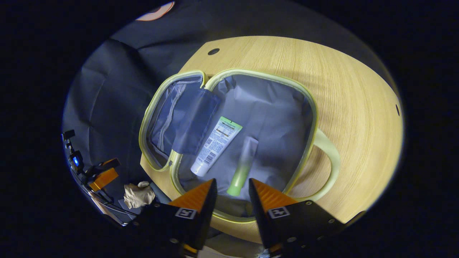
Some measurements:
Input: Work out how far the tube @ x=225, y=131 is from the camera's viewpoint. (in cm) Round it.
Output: 25 cm.
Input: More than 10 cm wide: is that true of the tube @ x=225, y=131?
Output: No.
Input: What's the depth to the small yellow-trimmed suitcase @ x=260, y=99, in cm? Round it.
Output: 23 cm.
